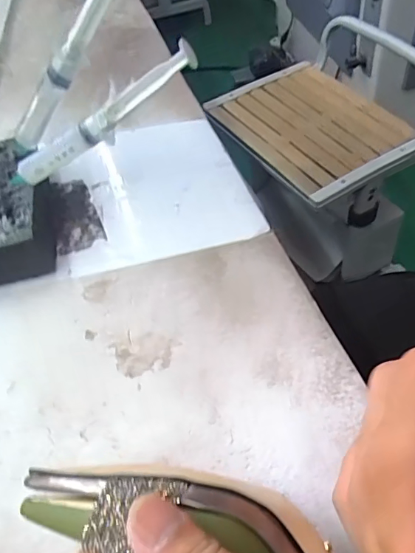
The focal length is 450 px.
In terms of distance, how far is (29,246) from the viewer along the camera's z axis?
34.4 cm

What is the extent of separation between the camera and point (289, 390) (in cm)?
27.1

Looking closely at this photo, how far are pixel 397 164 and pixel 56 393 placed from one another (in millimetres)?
750

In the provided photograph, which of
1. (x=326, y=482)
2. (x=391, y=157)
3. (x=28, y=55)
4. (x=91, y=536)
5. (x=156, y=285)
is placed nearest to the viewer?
(x=91, y=536)

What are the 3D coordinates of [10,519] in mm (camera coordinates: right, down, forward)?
(-108, 136, 243)

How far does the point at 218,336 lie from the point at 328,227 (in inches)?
32.28

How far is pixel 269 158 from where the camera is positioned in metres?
0.896

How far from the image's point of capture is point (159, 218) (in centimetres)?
39.1

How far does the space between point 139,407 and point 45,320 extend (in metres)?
0.103

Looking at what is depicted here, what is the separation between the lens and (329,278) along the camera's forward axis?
1.022 metres

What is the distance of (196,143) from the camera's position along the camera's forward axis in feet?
1.491

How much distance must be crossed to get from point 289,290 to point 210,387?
9.4cm

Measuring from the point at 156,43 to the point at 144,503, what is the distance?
1.957 ft

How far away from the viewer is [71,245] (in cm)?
38.2

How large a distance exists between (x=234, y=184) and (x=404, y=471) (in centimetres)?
31.9

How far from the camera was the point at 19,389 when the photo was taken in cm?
30.1

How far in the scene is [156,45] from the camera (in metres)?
0.631

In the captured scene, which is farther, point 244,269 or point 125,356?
point 244,269

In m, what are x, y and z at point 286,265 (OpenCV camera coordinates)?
(0.061, -0.005, 0.343)

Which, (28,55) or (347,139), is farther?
(347,139)

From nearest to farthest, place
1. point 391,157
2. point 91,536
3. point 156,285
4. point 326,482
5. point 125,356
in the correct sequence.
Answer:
point 91,536, point 326,482, point 125,356, point 156,285, point 391,157

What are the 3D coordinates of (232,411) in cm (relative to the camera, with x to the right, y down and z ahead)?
(1.6, 8.5, 26.8)
